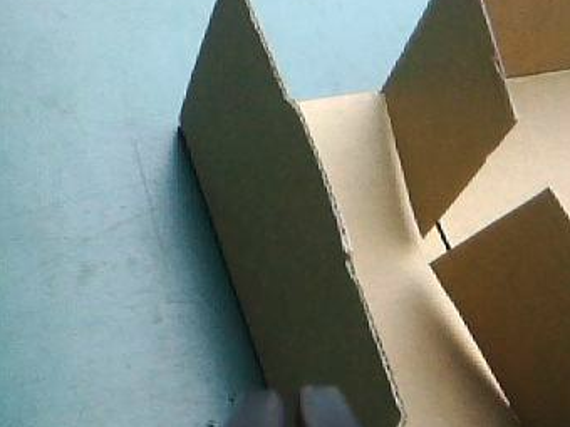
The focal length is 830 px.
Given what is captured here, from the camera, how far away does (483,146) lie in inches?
12.55

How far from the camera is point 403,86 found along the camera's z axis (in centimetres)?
38.8

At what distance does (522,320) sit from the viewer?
12.74 inches

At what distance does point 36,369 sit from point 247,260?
92 mm

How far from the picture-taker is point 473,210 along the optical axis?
40.7 cm

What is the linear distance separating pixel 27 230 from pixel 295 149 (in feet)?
0.447

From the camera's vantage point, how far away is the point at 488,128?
31.2 centimetres

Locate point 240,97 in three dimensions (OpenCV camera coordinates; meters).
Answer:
(-0.017, -0.043, 0.311)

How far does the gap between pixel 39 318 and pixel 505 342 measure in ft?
0.621

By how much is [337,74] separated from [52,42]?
0.462 ft

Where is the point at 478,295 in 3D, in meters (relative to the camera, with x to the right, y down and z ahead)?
(0.080, 0.034, 0.342)

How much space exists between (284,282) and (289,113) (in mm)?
66

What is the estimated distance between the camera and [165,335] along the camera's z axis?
0.341 metres

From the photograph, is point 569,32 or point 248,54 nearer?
point 248,54

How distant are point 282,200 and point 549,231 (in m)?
0.094

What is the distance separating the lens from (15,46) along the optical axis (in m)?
0.386

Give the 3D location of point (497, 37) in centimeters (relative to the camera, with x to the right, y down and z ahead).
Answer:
(10.0, -8.3, 39.3)

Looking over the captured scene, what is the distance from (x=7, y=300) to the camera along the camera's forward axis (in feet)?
1.088

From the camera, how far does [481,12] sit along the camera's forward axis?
30.5 cm
